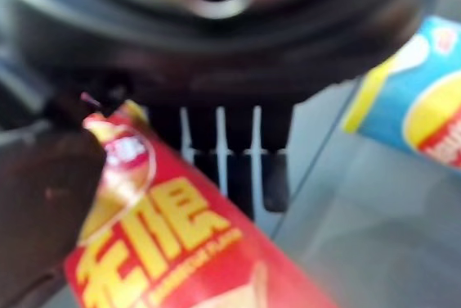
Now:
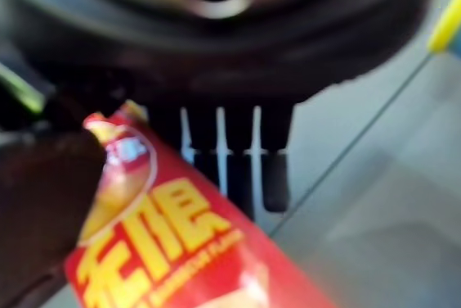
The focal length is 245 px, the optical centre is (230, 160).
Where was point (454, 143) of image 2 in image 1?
[389, 170]
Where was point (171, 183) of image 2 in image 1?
moved
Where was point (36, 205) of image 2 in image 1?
on the gripper
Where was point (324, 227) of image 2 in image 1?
[303, 260]
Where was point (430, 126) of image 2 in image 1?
[368, 157]
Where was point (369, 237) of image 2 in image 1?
[340, 262]
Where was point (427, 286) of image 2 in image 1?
[393, 296]
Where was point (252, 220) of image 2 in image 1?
on the gripper
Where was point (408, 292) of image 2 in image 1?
[380, 304]
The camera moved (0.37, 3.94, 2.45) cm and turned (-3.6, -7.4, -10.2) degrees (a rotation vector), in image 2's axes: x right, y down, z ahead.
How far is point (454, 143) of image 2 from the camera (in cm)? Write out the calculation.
In image 1: (389, 170)
Lens distortion: small
Without the rotation = (389, 170) rotated by (3.6, 7.4, 10.2) degrees = (434, 189)
Shift in y = 189 - 143 = 46 px
Pixels from centre = 189 - 160 = 29 px
Depth = (focal length * move down - pixels from centre * move ahead) / shift = (245 * 3.94 - 29 * 2.45) / 46 = (965.3 - 71.05) / 46 = 894.25 / 46 = 19.4 cm
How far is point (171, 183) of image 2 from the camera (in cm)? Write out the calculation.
In image 1: it moved, so can't triangulate
Depth by eye ~ 8.1 cm
